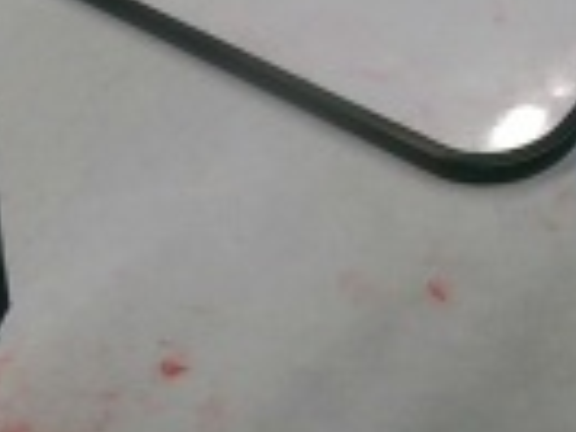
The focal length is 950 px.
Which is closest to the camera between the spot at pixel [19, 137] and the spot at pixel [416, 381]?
the spot at pixel [416, 381]
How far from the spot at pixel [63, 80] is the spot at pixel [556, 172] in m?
~0.103 m
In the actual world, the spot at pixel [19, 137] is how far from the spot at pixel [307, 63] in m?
~0.061 m
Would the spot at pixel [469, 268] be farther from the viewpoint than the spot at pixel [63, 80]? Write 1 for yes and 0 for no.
0
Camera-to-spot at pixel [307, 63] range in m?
~0.191 m
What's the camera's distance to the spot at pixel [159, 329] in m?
~0.161 m
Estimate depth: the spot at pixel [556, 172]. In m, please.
~0.171 m
